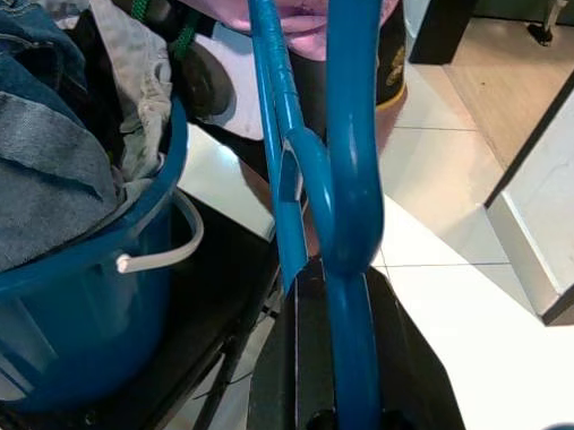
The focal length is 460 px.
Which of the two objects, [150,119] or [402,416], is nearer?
[402,416]

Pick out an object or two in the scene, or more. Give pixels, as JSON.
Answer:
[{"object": "hanger", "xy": [345, 222]}]

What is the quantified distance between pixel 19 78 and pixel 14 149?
6.0 cm

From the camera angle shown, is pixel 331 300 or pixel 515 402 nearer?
pixel 331 300

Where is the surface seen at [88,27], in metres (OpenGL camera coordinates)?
(-0.180, 0.171, -0.413)

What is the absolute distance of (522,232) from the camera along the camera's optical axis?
1211mm

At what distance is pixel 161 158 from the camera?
14.79 inches

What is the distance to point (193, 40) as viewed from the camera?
446 mm

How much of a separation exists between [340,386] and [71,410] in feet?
1.796

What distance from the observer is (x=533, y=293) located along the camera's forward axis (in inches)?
45.91

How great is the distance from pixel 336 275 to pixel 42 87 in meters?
0.298

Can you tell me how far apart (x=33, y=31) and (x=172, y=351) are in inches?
15.58

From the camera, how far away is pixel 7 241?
0.257m

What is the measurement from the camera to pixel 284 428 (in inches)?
2.45

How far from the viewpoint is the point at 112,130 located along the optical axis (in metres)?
0.429

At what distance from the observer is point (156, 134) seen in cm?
38.2

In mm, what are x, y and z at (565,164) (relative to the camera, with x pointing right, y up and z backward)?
(659, 119, -1052)

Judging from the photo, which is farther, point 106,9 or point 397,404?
point 106,9
